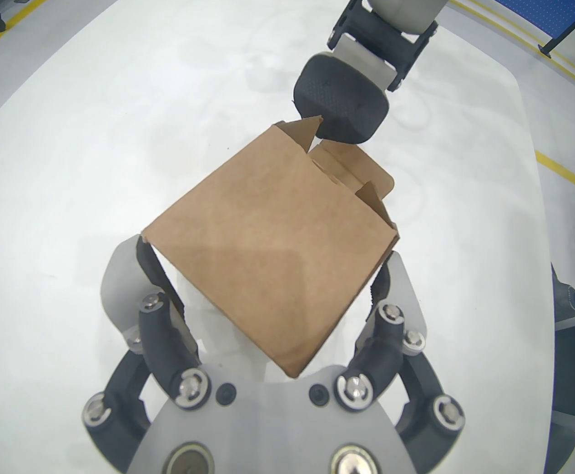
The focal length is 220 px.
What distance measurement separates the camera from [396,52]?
12.3cm

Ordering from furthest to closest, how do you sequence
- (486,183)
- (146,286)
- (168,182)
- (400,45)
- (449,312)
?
(486,183) > (449,312) > (168,182) > (400,45) > (146,286)

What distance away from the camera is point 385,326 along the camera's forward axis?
3.10 inches

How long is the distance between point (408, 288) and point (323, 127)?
0.362 ft

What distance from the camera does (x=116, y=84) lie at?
18.7 centimetres

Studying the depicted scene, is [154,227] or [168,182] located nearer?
[154,227]

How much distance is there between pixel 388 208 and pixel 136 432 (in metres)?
0.225

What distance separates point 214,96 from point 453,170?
0.269 metres

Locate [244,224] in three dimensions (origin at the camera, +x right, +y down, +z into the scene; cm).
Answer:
(-1.8, -0.5, 9.3)

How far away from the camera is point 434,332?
0.183 metres

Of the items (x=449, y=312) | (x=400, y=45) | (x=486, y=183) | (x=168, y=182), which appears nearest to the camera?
(x=400, y=45)

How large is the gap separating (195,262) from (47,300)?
0.129 m

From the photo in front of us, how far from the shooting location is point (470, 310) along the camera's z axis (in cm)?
19.8

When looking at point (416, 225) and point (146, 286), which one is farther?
point (416, 225)

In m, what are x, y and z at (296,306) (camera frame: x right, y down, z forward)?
(0.004, 0.031, 0.097)

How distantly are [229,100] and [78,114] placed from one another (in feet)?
0.441

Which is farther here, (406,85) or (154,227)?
(406,85)

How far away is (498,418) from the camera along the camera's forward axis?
6.76 inches

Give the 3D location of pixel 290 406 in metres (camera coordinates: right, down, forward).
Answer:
(0.001, 0.042, 0.053)

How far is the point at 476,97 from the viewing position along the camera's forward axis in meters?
0.308

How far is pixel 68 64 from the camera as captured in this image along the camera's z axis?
183 mm

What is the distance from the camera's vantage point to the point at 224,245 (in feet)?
0.300

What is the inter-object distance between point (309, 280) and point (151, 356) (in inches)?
2.60
